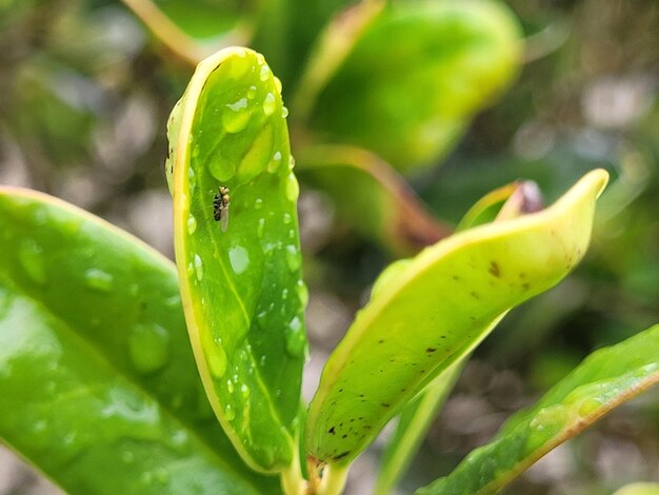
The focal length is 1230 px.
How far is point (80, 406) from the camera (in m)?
0.096
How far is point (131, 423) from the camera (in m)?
0.097
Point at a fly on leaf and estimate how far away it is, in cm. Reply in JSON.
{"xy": [221, 208], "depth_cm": 8.7}
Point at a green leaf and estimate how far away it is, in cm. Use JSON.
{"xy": [244, 254], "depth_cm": 9.0}
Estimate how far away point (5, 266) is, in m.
0.095
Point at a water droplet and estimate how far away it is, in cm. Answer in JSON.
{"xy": [148, 348], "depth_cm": 9.7}
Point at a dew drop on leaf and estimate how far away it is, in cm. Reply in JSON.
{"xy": [295, 338], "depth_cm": 9.5}
